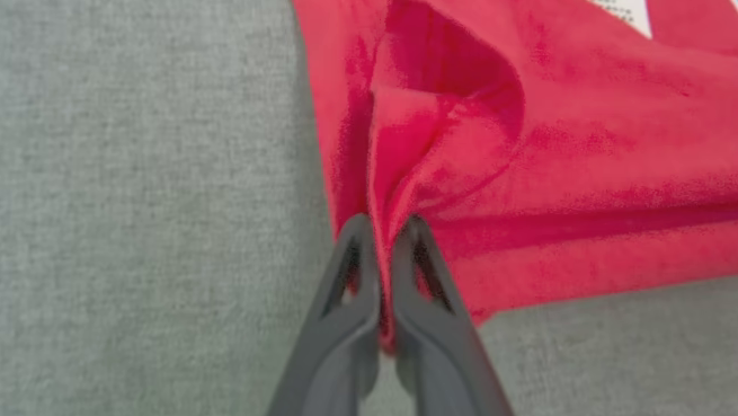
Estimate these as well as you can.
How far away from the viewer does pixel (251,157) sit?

Around 129 millimetres.

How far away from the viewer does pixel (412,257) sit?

Around 91 millimetres.

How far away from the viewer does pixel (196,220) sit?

Around 123 millimetres.

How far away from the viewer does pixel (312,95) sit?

Around 133 millimetres.

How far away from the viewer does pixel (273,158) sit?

Around 129 millimetres.

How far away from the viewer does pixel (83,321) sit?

Around 113 millimetres.

